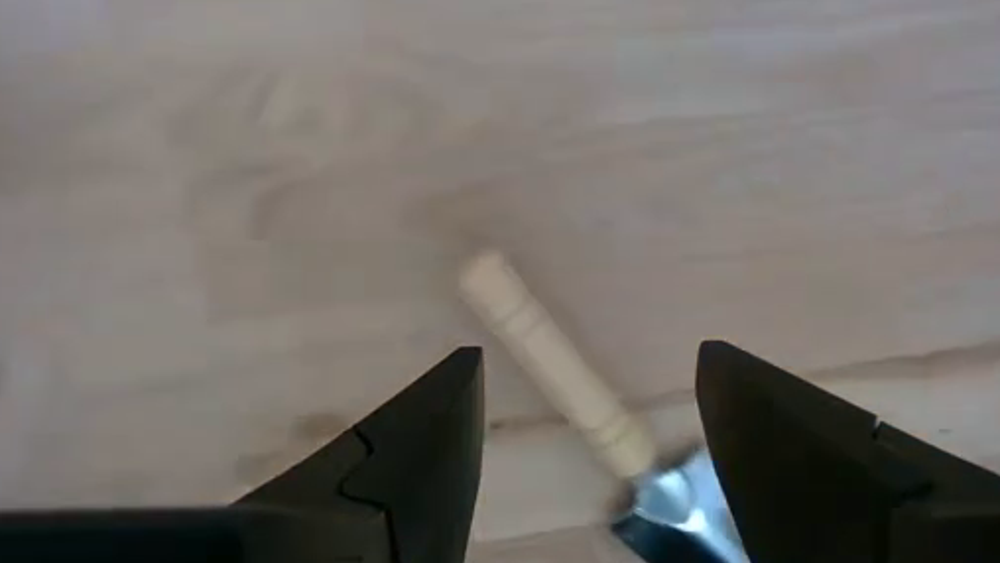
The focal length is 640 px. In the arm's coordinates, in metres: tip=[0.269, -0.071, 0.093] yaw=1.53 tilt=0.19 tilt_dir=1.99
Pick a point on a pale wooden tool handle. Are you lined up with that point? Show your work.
Pale wooden tool handle: at (497, 296)
Spot straight below the gripper: (503, 228)
Error right in the picture ≈ -0.002 m
Error up in the picture ≈ -0.023 m
Picture right, in the arm's axes = (cos(yaw), sin(yaw)) = (cos(1.53), sin(1.53)) = (0.041, 0.999)
Picture up, in the arm's axes = (-sin(yaw), cos(yaw)) = (-0.999, 0.041)
Move = error right · picture right + error up · picture up = -0.002 · (0.041, 0.999) + (-0.023) · (-0.999, 0.041) = (0.023, -0.003) m
Goal = tip + move = (0.269, -0.071) + (0.023, -0.003) = (0.292, -0.074) m
Length of the move = √(0.023² + (-0.003)²) = 0.023 m
Lined up (within 0.02 m)? 0.023 ≥ 0.02, so no
